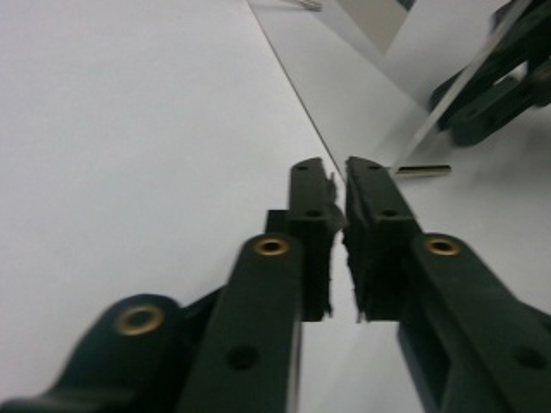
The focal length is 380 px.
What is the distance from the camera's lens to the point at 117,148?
20.6 cm

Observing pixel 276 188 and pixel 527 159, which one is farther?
pixel 527 159

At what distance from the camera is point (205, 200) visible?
190 millimetres

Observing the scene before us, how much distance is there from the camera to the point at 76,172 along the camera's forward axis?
193 millimetres

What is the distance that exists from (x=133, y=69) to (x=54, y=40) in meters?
0.060

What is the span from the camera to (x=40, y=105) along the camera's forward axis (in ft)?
0.725

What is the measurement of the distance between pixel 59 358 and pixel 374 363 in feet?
0.379

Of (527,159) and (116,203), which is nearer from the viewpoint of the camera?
(116,203)

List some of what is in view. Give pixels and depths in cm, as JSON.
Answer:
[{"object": "pin", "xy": [422, 171], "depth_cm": 21.7}]

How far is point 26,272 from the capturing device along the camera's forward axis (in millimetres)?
158

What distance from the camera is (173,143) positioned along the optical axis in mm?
213

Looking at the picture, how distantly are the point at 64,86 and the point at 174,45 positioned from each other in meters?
0.082

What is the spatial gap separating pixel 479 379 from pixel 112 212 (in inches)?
6.62

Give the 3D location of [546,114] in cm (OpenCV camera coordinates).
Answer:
(22.1, -7.5, 28.3)

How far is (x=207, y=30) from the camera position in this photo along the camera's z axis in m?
0.297

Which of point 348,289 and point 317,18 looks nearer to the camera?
point 348,289

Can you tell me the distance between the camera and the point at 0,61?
0.796 feet

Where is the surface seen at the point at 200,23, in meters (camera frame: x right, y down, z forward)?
(-0.059, -0.146, 0.303)
